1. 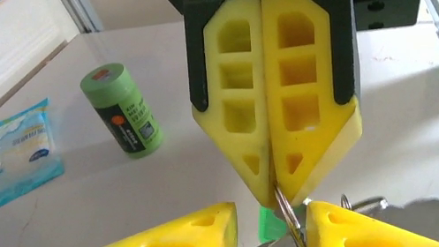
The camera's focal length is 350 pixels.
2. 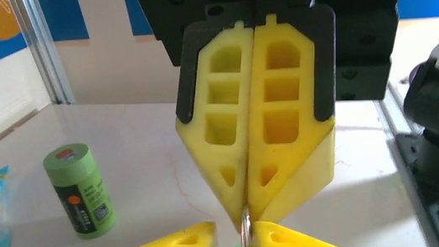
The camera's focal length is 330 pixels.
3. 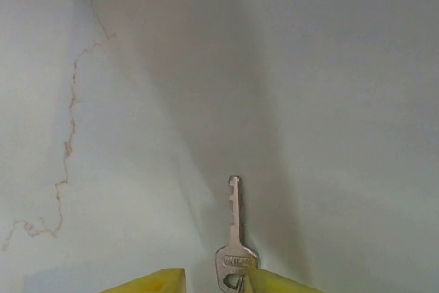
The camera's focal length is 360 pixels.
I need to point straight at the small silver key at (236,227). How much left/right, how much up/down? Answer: 0.006 m to the right, 0.006 m up
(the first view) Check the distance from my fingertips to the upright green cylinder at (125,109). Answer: 0.320 m
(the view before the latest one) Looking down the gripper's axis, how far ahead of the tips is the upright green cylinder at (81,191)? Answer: 0.219 m
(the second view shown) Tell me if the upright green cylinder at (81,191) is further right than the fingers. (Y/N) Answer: N
